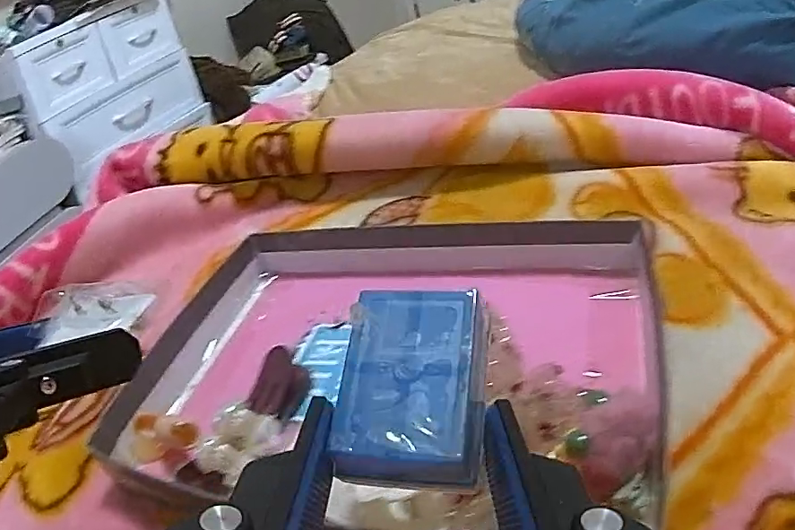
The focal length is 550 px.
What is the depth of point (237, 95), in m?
1.604
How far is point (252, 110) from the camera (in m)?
0.713
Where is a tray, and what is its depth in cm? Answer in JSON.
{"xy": [460, 238], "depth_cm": 38.6}
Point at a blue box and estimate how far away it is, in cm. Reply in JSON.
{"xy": [410, 381], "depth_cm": 11.3}
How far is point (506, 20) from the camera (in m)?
1.212
